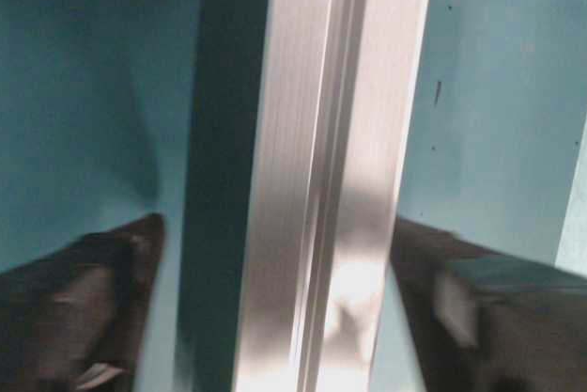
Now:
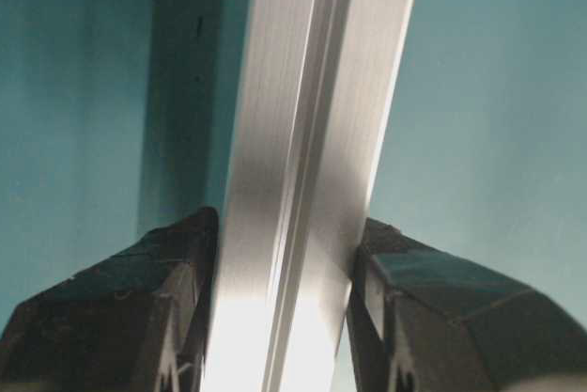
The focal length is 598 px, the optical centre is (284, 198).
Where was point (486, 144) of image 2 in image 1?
out of view
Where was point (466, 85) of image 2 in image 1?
out of view
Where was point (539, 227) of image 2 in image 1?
out of view
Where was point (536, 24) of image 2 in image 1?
out of view
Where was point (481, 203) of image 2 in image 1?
out of view
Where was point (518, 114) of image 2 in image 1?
out of view
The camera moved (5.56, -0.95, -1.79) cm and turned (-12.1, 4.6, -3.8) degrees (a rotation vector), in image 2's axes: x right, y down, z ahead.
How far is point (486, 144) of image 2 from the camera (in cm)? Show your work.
Same point in image 1: out of view, so can't triangulate
Estimated depth ≈ 19.4 cm
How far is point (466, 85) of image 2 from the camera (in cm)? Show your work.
Same point in image 1: out of view, so can't triangulate
Estimated depth ≈ 18.6 cm
